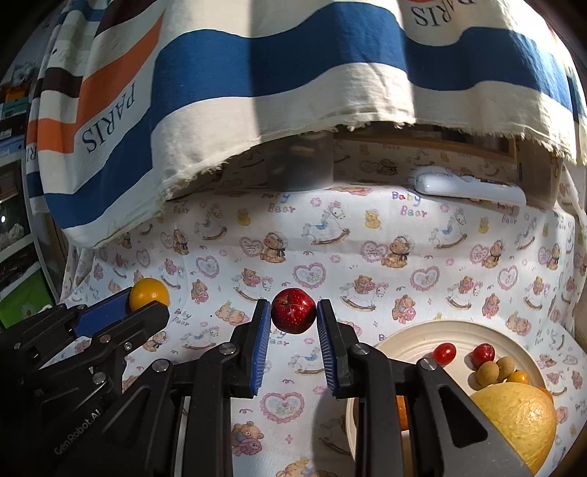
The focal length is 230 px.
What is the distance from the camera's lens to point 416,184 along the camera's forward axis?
0.648 feet

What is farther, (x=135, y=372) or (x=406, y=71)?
(x=135, y=372)

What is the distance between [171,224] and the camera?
26.1 centimetres

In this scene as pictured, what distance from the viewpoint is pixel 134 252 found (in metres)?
0.30

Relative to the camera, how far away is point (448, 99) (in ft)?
0.57

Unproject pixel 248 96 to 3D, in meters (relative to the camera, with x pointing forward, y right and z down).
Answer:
(0.150, -0.036, -0.122)

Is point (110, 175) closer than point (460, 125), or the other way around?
point (460, 125)

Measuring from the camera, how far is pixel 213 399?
0.05m

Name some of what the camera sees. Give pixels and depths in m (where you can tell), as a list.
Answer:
- yellow melon (517, 415)
- dark container (299, 165): 0.220 m
- cream plate (407, 339): 0.180 m
- orange (149, 292): 0.118 m
- small red apple (294, 310): 0.118 m

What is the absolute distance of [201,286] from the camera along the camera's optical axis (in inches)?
11.26

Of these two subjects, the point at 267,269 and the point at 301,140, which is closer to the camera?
the point at 301,140

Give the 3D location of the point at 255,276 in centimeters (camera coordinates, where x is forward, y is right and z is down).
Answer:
(26.1, -4.4, 3.4)

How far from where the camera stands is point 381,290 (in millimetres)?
234

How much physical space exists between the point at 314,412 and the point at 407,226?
187 mm

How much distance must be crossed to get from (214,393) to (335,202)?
0.622 ft

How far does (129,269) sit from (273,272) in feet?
0.87

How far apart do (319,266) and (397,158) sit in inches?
7.79

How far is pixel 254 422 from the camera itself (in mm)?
137
